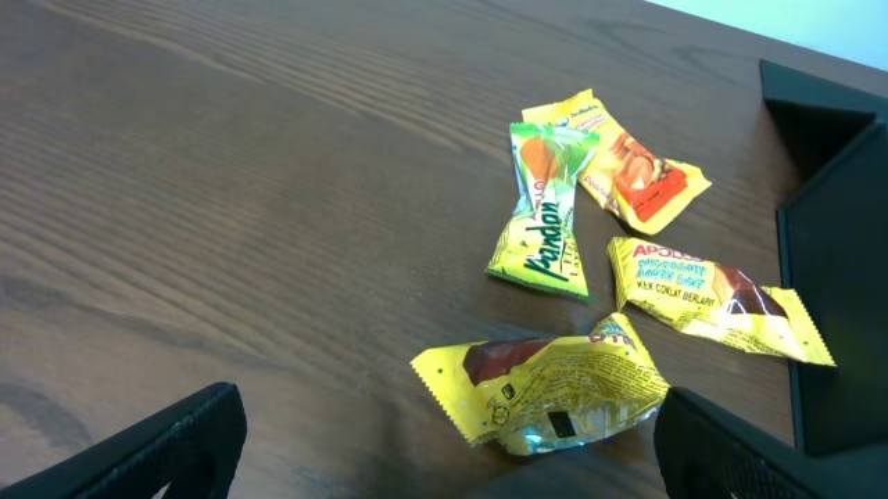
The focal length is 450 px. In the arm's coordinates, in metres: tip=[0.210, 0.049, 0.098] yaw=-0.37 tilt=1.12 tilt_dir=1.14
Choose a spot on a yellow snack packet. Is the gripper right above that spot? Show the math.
Yellow snack packet: pixel (544, 394)
Going straight down, the gripper lands at: (406, 498)
Error right in the picture ≈ 0.051 m
Error up in the picture ≈ 0.034 m
Picture right, in the arm's axes = (cos(yaw), sin(yaw)) = (cos(-0.37), sin(-0.37)) = (0.932, -0.362)
Picture up, in the arm's axes = (-sin(yaw), cos(yaw)) = (0.362, 0.932)
Move = error right × picture right + error up × picture up = 0.051 × (0.932, -0.362) + 0.034 × (0.362, 0.932) = (0.060, 0.013) m
Target = tip + move = (0.210, 0.049) + (0.060, 0.013) = (0.270, 0.062) m
Distance to move = √(0.060² + 0.013²) = 0.061 m
Lined up (within 0.02 m)? 0.061 ≥ 0.02, so no
